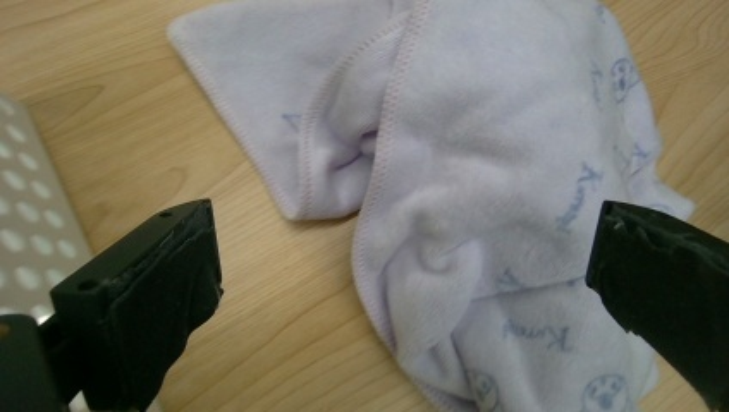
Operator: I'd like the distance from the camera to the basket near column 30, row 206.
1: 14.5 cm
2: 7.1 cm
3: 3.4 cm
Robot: 1
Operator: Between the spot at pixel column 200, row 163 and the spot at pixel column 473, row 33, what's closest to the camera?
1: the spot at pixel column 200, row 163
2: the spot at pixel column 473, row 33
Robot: 2
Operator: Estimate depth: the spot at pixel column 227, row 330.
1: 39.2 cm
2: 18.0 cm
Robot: 2
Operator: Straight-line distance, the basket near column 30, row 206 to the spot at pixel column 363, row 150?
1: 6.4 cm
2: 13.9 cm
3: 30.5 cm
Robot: 2
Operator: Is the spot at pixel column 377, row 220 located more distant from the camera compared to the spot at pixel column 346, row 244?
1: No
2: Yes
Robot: 1
